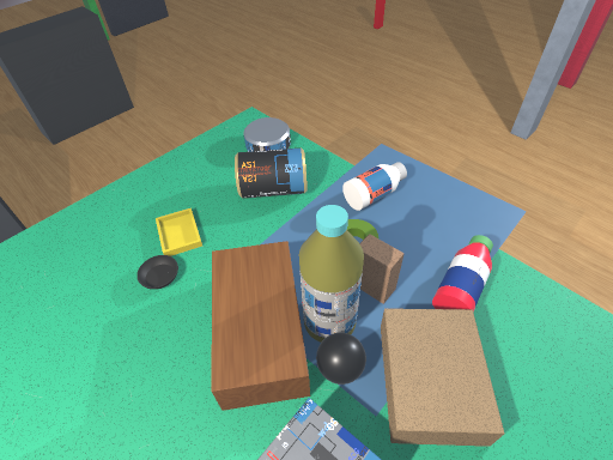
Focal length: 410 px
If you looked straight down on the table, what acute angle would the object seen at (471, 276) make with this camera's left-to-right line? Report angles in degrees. 57°.
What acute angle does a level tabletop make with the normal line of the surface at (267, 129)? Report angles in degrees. 90°.
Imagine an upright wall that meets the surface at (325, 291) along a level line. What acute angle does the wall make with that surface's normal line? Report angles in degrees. 90°.
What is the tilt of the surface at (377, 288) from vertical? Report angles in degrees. 0°.
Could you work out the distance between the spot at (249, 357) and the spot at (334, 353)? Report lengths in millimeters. 91 mm.
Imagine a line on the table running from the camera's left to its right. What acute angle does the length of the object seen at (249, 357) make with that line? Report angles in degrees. 82°.
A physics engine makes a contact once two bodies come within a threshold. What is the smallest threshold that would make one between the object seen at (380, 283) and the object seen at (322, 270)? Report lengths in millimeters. 28 mm.
